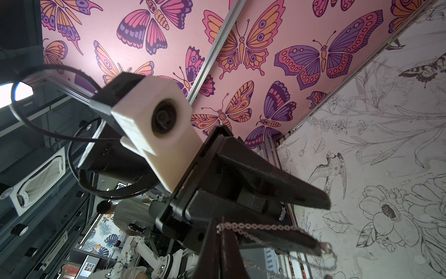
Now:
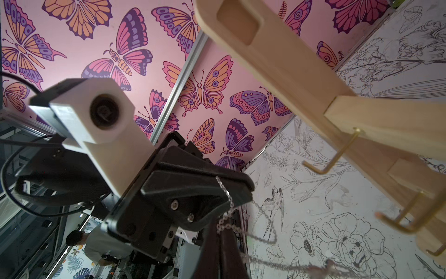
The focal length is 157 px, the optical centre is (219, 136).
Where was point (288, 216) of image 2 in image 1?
[354, 181]
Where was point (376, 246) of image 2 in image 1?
out of view
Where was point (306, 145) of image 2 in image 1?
[377, 102]
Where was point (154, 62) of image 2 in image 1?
[194, 12]
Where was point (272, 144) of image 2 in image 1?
[322, 109]
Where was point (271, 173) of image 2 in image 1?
[324, 138]
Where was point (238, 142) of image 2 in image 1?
[277, 109]
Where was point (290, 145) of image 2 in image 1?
[352, 106]
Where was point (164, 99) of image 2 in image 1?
[202, 58]
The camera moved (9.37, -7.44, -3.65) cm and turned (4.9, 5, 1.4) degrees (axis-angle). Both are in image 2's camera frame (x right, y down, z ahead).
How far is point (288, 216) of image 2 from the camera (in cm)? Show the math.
Same point in image 1: (354, 181)
Lens distortion: small, but non-square pixels can throw off triangulation
Estimated depth ≈ 39.7 cm
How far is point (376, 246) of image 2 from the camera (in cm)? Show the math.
Same point in image 1: out of view, so can't triangulate
Estimated depth ≈ 24.5 cm
